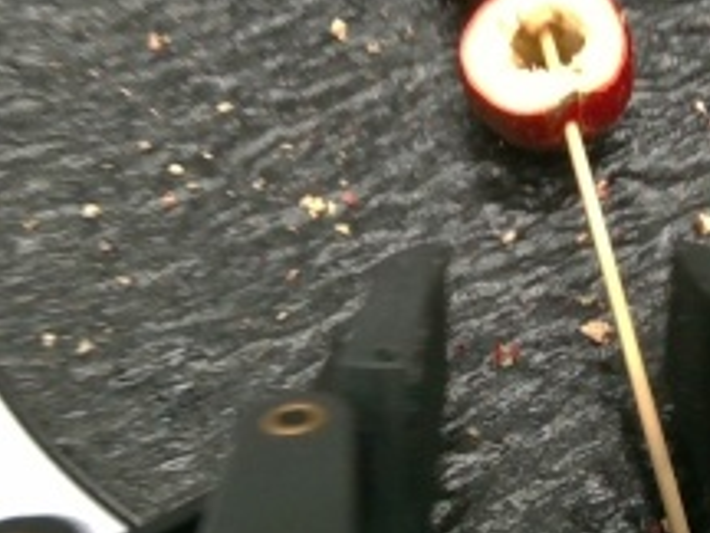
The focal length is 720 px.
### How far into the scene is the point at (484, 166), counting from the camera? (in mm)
129 millimeters.

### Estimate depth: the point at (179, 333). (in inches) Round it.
5 inches.

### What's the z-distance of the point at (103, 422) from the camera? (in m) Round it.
0.11 meters.

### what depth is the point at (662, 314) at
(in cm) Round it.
11 centimeters.

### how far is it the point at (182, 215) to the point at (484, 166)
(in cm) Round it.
5 centimeters.

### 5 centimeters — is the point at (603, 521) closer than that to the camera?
No.

